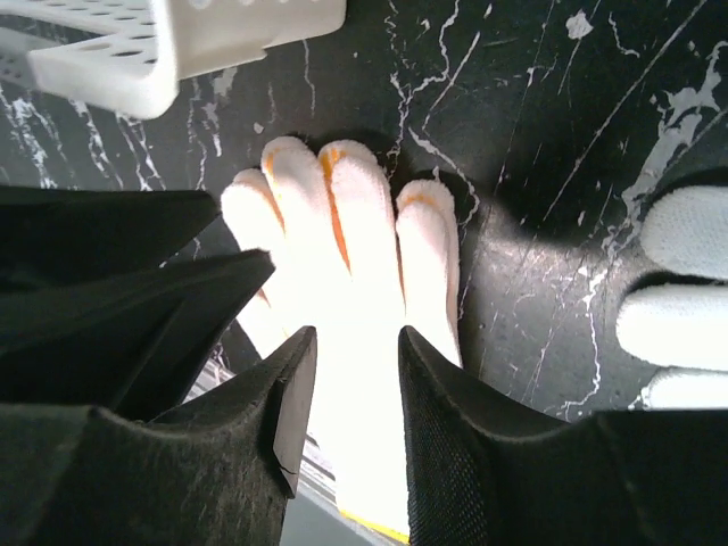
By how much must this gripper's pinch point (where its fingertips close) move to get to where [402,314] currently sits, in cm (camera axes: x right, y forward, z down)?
(1.9, 4.4, -0.4)

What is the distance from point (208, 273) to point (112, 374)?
0.041 meters

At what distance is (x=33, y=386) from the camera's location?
0.383ft

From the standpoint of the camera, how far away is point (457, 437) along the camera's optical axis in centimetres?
6.2

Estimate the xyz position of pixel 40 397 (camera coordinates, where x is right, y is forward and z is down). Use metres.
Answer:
(-0.089, 0.121, 0.033)

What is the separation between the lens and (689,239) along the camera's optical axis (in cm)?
12.7

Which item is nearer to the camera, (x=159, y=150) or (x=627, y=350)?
(x=627, y=350)

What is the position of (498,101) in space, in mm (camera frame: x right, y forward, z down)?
(43, 143, -57)

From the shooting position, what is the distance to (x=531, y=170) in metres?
0.148

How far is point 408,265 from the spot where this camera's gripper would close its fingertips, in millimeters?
40

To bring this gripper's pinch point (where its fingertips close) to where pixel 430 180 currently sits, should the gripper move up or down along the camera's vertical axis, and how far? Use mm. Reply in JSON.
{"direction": "up", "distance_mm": 57}

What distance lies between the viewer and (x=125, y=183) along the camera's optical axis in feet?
0.957

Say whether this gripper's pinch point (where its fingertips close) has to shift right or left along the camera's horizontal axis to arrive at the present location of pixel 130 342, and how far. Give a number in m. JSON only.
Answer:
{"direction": "left", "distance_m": 0.067}

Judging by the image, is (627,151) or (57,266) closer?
(627,151)

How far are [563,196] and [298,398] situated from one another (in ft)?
0.348

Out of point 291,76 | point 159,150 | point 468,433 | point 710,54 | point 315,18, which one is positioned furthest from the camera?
point 159,150

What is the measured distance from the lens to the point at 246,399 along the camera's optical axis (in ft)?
0.270

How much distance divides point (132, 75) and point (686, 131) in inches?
5.71

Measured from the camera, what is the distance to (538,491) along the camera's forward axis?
0.042 meters

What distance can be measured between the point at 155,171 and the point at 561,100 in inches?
9.00

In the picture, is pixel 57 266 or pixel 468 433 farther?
pixel 57 266

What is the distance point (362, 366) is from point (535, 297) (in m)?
0.094

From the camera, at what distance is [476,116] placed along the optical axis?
0.149 m

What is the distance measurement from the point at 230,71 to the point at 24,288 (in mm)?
121

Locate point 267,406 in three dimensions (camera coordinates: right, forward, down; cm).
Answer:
(-1.8, 8.2, 2.4)

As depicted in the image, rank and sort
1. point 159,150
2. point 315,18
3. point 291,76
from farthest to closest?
point 159,150 > point 291,76 > point 315,18

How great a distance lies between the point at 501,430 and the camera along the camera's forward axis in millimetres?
63
